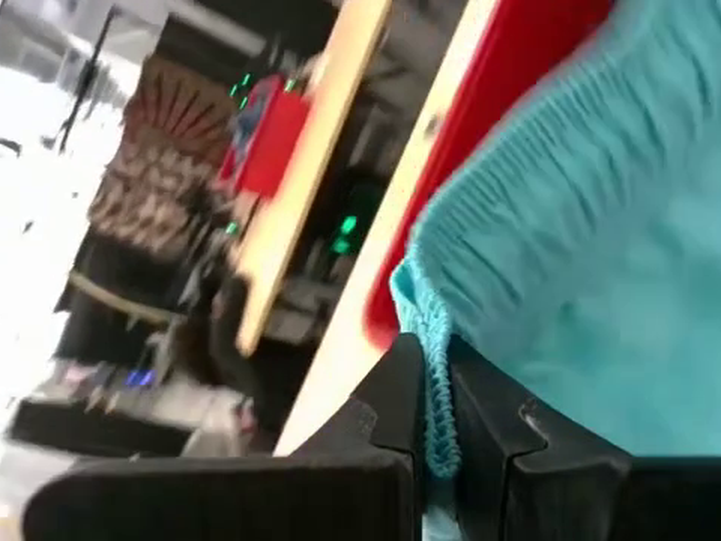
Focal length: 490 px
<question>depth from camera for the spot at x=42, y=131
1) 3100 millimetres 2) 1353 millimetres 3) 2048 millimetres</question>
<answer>1</answer>
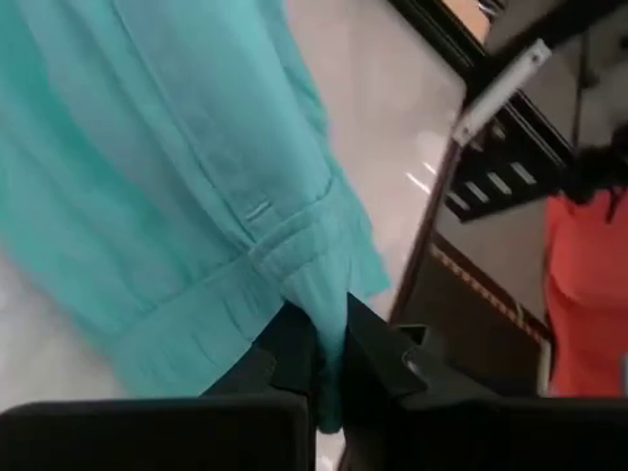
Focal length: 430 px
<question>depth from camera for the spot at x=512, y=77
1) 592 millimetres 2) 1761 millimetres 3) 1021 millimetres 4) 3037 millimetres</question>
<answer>1</answer>
